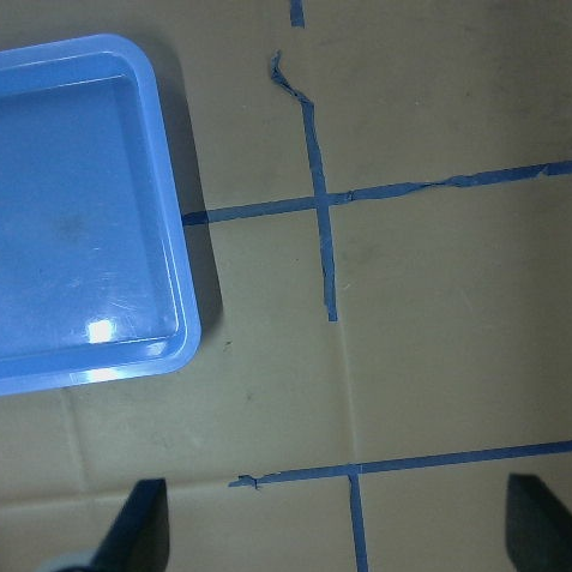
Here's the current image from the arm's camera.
Query: Estimate depth: the shallow blue plastic tray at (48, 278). Answer in mm. Roughly is fine. Digits only.
Result: 477
Query: Looking at the wrist feed, should the fingers be moved up or down to point at the shallow blue plastic tray?
Result: up
Query: How much do the fingers need to go left or right to get in line with the shallow blue plastic tray? Answer in mm. Roughly is fine. Digits only. Positive means right.
Result: -222
